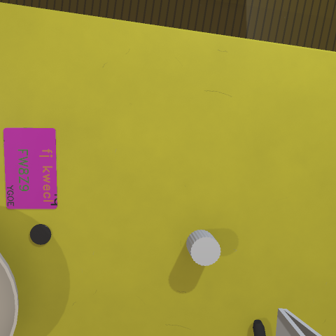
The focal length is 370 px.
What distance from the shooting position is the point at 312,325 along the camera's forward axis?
1.432 ft

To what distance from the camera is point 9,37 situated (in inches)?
13.74

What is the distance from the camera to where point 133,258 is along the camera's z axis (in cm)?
39.8

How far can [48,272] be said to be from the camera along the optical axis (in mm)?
387

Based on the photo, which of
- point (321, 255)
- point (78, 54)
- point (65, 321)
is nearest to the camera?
point (78, 54)

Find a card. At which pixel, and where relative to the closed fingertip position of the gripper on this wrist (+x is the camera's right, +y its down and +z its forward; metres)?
(30,168), offset (-0.129, -0.054, 0.243)

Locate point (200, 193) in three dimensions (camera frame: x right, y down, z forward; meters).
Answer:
(0.034, 0.027, 0.398)

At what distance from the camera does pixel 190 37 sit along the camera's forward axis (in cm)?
37.4

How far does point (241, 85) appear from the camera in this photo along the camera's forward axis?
0.388m

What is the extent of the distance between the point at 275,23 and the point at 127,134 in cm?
109.7

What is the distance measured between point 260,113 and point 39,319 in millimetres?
329

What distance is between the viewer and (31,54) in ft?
1.161

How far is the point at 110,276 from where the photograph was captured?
397 mm

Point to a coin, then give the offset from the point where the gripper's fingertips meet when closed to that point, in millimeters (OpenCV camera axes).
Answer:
(40,234), offset (-121, 17, 253)

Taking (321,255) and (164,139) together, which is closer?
(164,139)

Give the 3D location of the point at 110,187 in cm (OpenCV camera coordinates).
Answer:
(-6.1, 2.1, 38.4)

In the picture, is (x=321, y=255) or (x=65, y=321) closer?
(x=65, y=321)

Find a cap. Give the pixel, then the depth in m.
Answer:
(203,248), 0.381 m

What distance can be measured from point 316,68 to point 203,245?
0.701 ft

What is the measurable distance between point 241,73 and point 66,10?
39.46 inches
